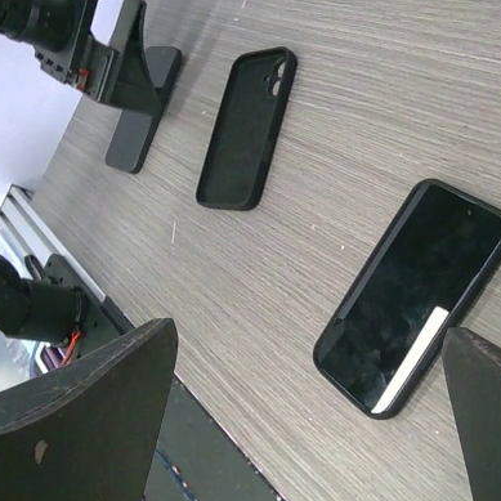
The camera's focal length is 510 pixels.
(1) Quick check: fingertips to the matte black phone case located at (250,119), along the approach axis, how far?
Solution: ~32.0 centimeters
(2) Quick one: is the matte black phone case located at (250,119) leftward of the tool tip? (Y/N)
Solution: Y
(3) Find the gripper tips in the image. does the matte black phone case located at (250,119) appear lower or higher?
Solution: higher
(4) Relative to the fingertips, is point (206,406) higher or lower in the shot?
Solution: lower
